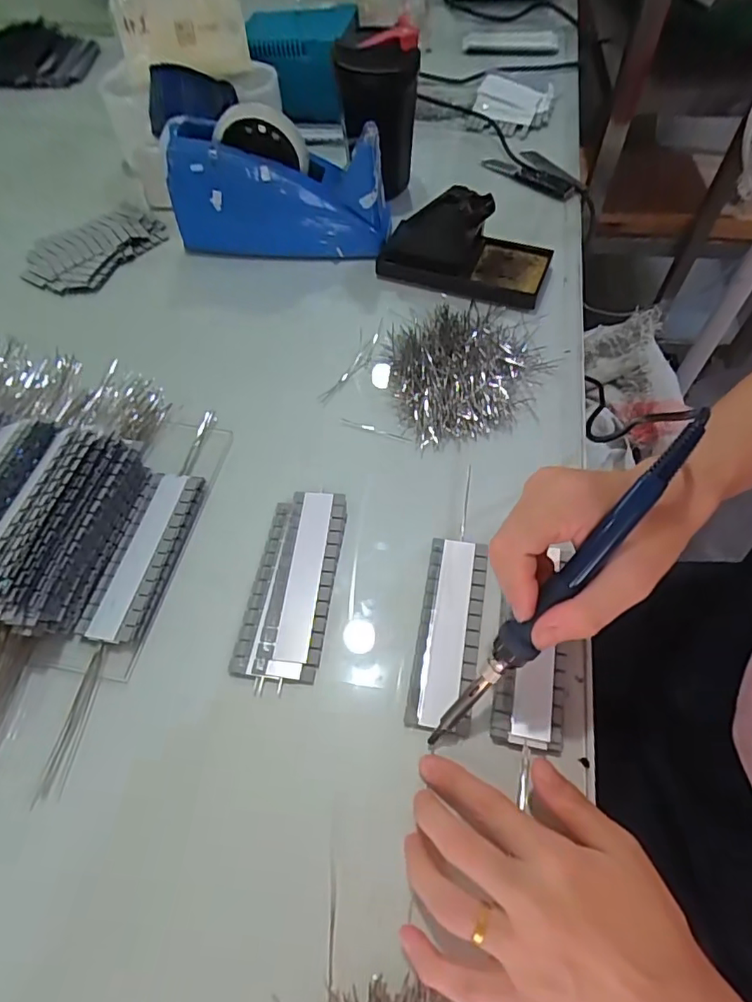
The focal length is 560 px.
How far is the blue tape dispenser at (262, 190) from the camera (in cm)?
55.3
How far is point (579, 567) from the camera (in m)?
0.273
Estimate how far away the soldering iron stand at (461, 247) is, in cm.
52.7
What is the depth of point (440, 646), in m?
0.358
